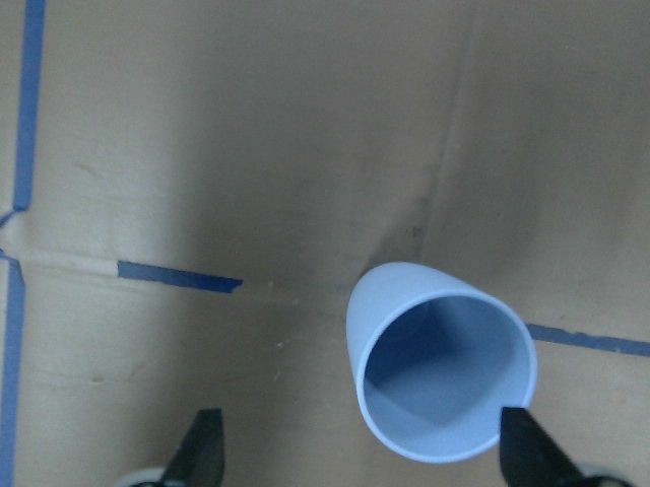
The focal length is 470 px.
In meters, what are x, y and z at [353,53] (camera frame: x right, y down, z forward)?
(0.014, -0.109, 0.269)

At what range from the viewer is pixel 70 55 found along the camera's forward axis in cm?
25.6

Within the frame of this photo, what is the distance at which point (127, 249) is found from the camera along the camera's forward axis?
0.280m

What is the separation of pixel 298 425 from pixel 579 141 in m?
0.256

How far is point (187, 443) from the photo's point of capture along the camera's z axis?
0.402 ft

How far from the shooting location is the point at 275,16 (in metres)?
0.261

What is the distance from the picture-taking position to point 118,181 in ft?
0.890

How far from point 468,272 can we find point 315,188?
0.369 feet

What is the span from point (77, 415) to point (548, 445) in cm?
28.5

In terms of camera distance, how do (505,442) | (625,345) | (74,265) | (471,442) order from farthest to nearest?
(625,345)
(74,265)
(471,442)
(505,442)

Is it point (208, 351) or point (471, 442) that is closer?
point (471, 442)

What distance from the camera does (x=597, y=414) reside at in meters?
0.332

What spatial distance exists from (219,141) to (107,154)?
0.210ft

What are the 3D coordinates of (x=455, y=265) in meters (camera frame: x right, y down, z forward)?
(0.080, 0.014, 0.300)

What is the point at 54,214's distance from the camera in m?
0.272

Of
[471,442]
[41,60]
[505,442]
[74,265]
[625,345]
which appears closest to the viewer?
[505,442]

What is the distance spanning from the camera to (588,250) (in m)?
0.306

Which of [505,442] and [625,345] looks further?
[625,345]

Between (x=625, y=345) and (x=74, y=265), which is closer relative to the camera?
(x=74, y=265)

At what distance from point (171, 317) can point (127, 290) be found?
0.099ft

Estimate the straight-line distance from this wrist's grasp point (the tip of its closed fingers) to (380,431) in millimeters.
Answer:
47

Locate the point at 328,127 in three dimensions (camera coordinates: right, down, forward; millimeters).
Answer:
(0, -68, 276)

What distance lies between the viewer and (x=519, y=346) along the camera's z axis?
0.670ft

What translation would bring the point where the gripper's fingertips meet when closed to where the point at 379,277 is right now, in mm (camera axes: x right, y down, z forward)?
(15, -40, 95)

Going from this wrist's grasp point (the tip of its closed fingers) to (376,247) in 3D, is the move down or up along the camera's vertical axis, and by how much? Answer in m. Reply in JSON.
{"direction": "up", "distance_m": 0.056}

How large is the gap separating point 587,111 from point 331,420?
255 mm

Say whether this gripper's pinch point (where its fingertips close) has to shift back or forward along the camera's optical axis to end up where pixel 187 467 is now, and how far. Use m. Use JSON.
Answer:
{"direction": "back", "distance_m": 0.048}
